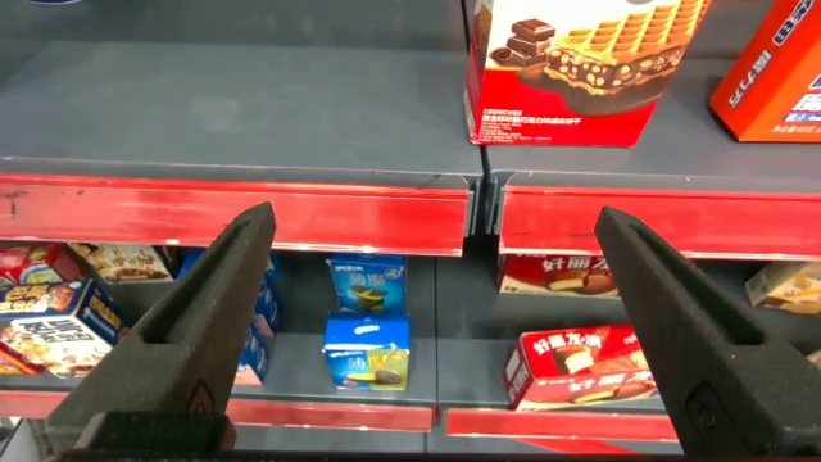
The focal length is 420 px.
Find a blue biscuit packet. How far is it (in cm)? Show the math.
Location: (368, 275)
Endpoints: (334, 283), (404, 283)
Span in the image = 404 − 334 = 70 px
True span ≈ 9.6 cm
Depth = focal length × true span / span in the image = 420 × 9.6 / 70 = 57.6 cm
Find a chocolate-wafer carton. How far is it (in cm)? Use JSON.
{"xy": [574, 59], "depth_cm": 20.8}
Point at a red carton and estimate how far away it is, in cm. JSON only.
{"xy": [574, 366], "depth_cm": 47.4}
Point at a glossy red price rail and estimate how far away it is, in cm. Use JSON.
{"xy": [58, 207], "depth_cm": 24.0}
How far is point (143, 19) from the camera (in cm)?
35.3
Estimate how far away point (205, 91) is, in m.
0.287
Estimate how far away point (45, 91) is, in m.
0.286
